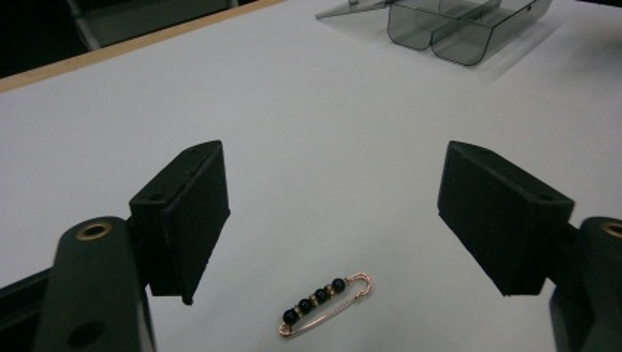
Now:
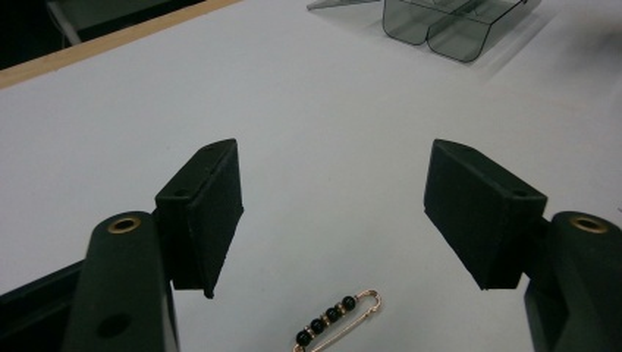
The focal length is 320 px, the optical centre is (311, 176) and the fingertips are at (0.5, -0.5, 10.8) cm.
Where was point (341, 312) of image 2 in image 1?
[330, 294]
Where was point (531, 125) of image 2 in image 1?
[535, 125]
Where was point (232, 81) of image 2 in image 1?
[237, 82]
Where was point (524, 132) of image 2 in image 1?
[527, 131]
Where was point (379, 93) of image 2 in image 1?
[381, 93]
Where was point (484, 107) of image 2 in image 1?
[487, 107]
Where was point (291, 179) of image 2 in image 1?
[287, 174]
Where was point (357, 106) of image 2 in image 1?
[359, 105]
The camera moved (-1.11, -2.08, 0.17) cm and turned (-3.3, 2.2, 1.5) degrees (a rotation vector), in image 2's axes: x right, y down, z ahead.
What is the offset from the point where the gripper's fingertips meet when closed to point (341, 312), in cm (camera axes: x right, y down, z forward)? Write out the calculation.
Match in image 1: (330, 294)
Lens distortion: small
Corrected for the turn = (330, 294) rotated by (3.3, -2.2, -1.5) degrees = (320, 273)
Disparity in y = 273 − 312 = -39 px
Pixels from centre = 273 − 176 = 97 px
Depth = (focal length × move down − pixels from centre × move ahead) / disparity = (320 × (-2.08) − 97 × 0.17) / (-39) = (-665.6 − 16.49) / (-39) = -682.09 / (-39) = 17.5 cm
Right of the camera = (x − centre x) × depth / focal length = (341 − 311) × 17.5 / 320 = 1.6 cm
Down from the camera = (y − centre y) × depth / focal length = (312 − 176) × 17.5 / 320 = 7.4 cm
From the fingertips = (right, down, depth) − fingertips = (1.6, 7.4, 17.5) − (0.5, -0.5, 10.8) = (1.1, 7.9, 6.7) cm
Between the fingers? no
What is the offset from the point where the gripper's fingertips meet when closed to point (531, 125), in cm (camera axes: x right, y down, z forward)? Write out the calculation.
Match in image 1: (535, 125)
Lens distortion: small
Corrected for the turn = (535, 125) rotated by (3.3, -2.2, -1.5) degrees = (518, 102)
Disparity in y = 102 − 125 = -23 px
Pixels from centre = 102 − 176 = -74 px
Depth = (focal length × move down − pixels from centre × move ahead) / disparity = (320 × (-2.08) − (-74) × 0.17) / (-23) = (-665.6 − (-12.58)) / (-23) = -653.02 / (-23) = 28.4 cm
Right of the camera ≈ 19.8 cm
Down from the camera ≈ -4.6 cm
From the fingertips = (right, down, depth) − fingertips = (19.8, -4.6, 28.4) − (0.5, -0.5, 10.8) = (19.3, -4.1, 17.6) cm
Between the fingers? no
